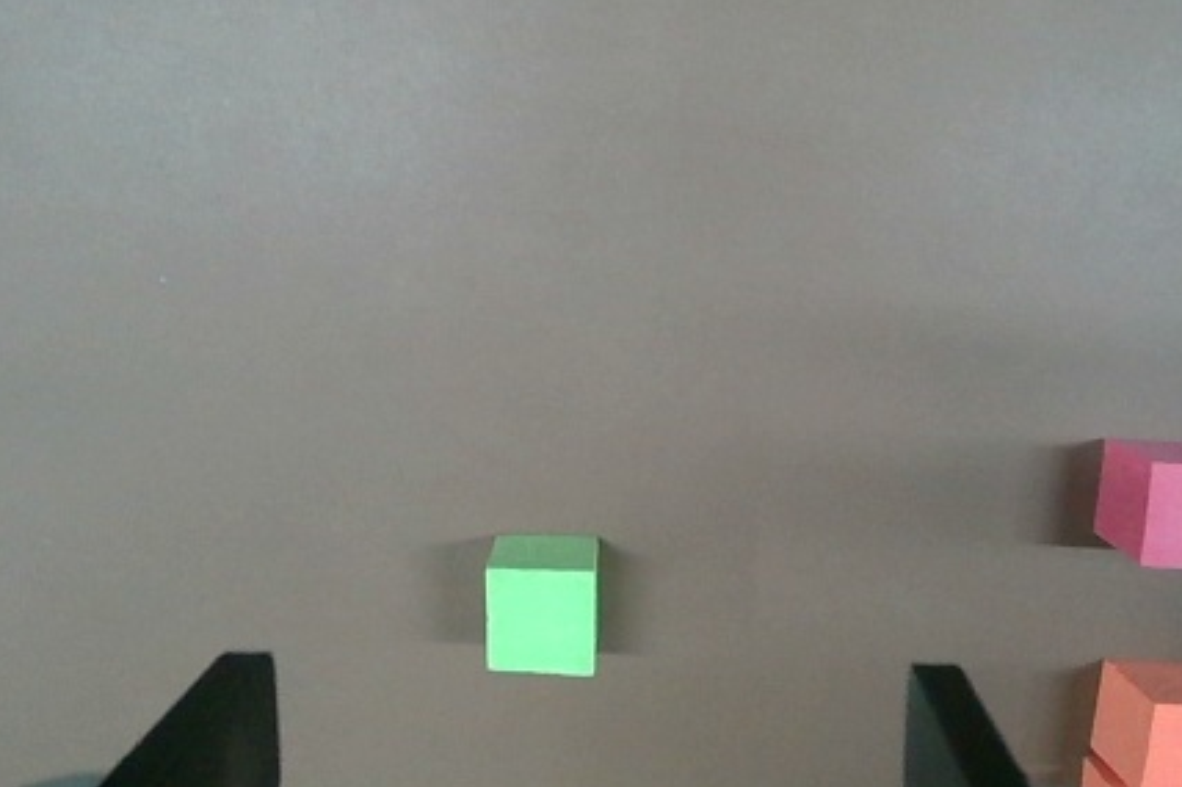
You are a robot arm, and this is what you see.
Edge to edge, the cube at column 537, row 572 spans 0.060 meters.
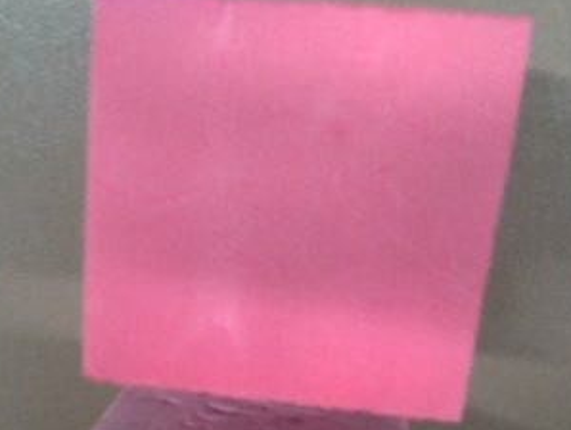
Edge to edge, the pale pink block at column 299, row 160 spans 0.059 meters.
